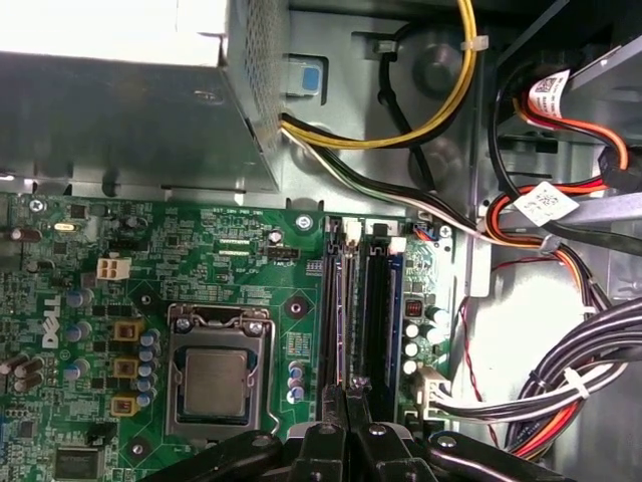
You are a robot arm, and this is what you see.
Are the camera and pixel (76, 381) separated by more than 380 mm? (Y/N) N
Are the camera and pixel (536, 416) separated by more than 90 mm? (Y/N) Y
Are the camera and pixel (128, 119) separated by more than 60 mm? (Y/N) Y
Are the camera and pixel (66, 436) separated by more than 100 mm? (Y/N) Y
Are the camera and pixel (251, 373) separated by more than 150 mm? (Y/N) Y
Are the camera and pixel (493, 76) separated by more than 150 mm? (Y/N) Y
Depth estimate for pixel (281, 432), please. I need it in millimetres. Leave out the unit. 200
